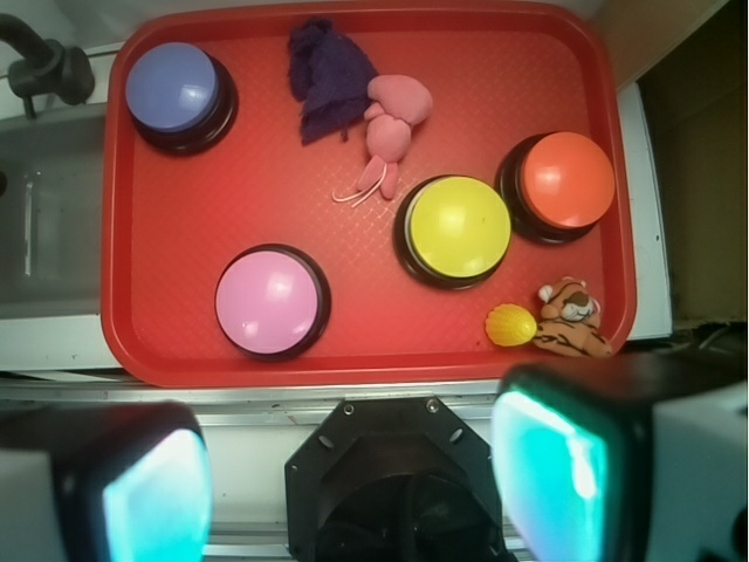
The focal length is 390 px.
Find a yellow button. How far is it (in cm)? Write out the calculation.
Location: (459, 225)
Edges: (409, 227), (510, 227)
Apparent span = 510 - 409 = 101 px
Physical span: about 7.0 cm
Distance from the camera = focal length * physical span / apparent span = 390 * 7.0 / 101 = 27.0 cm
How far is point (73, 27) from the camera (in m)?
0.274
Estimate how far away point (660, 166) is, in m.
0.304
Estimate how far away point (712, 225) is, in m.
0.274
